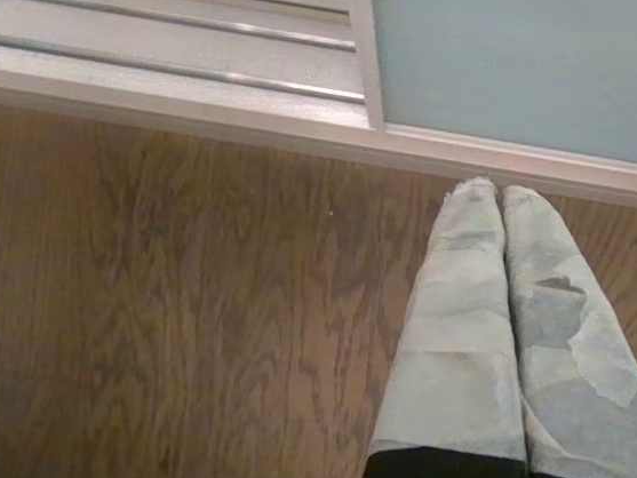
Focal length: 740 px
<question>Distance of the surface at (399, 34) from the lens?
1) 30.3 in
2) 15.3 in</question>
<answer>2)</answer>
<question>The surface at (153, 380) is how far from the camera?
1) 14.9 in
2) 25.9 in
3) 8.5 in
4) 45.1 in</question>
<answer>2)</answer>
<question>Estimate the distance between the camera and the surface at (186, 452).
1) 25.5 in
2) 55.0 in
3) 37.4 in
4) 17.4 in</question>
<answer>1)</answer>
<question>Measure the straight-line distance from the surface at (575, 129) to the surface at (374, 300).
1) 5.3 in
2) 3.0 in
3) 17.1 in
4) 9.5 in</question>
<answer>4)</answer>
